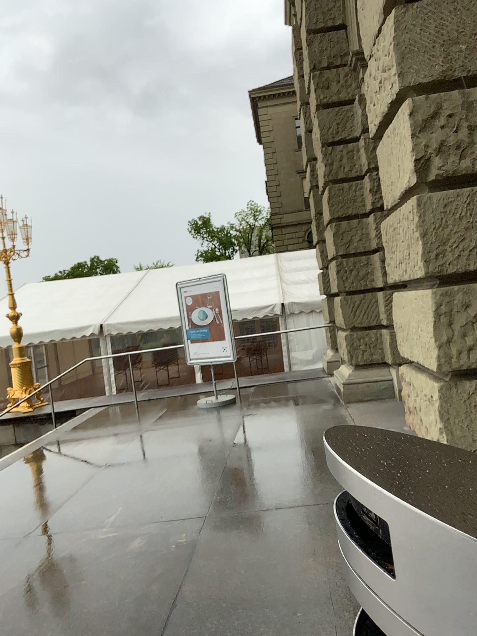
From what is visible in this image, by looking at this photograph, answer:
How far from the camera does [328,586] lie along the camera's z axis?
2.70 m

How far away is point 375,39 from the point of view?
328 centimetres

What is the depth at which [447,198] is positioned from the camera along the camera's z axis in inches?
109

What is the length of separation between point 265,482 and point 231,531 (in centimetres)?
88

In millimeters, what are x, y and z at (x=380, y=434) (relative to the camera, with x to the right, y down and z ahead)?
(228, 193, 863)

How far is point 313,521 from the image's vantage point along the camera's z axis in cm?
350

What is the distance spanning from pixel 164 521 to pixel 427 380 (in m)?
2.17

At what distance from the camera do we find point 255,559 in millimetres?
3094

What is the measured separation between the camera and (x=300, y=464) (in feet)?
15.2

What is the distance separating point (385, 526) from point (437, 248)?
7.72 feet

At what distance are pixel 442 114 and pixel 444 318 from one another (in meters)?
1.06

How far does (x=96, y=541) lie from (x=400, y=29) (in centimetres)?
368

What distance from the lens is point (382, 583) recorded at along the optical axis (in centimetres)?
60

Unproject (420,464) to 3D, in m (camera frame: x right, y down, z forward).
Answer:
(0.25, 0.20, 0.73)

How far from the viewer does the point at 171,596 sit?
9.27ft

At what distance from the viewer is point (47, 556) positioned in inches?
140

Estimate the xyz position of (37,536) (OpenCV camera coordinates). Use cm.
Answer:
(-151, 165, 397)
